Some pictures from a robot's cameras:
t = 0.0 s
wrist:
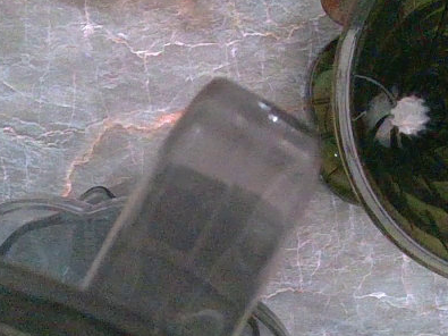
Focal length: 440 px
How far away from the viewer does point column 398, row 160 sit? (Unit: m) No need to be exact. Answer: Approximately 0.19 m.
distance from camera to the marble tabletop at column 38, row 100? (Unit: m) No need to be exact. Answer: Approximately 0.20 m.
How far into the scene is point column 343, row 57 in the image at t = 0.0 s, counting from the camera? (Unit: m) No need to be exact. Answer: Approximately 0.11 m.
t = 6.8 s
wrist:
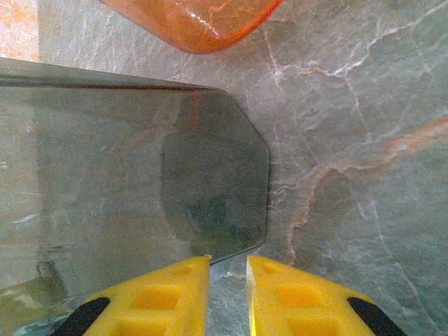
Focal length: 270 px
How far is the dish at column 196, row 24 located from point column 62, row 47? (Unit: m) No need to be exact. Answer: Approximately 0.30 m.
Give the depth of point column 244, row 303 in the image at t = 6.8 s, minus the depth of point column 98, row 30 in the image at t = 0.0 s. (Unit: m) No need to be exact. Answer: -0.07 m.
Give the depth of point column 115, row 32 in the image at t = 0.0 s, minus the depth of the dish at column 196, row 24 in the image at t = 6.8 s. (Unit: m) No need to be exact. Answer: 0.07 m.
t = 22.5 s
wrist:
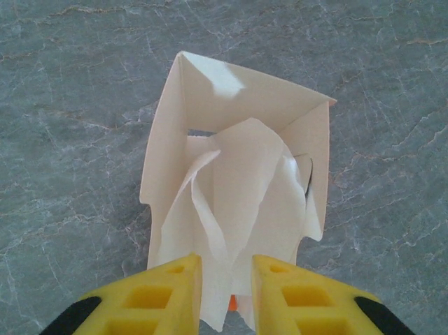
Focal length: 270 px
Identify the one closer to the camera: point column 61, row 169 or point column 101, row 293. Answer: Point column 101, row 293.
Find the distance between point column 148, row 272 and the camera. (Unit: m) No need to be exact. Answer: Approximately 0.08 m.
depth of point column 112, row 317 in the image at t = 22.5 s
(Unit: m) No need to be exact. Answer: Approximately 0.06 m.
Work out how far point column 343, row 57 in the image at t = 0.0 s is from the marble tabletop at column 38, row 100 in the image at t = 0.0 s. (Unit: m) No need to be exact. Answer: Approximately 0.14 m.
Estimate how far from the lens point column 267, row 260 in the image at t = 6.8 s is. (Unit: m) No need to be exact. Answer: Approximately 0.08 m.
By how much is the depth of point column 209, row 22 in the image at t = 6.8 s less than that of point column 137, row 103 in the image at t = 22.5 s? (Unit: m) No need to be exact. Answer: 0.07 m.
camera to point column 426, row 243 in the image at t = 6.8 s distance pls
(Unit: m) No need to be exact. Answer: Approximately 0.07 m.
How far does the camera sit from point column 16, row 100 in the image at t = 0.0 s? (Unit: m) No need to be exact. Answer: Approximately 0.20 m.
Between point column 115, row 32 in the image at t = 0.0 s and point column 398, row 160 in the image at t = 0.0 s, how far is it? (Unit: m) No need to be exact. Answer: Approximately 0.13 m.
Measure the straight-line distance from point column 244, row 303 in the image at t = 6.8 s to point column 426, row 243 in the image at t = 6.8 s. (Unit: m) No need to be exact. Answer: Approximately 0.08 m.
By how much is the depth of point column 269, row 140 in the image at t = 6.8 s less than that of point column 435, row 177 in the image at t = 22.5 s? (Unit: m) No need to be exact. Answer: 0.16 m.
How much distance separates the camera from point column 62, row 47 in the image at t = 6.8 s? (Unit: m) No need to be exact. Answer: Approximately 0.34 m.
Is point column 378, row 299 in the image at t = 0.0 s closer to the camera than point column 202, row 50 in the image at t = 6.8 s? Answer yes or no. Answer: No.
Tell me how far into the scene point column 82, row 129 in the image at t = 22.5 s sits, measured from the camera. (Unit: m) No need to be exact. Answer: Approximately 0.19 m.
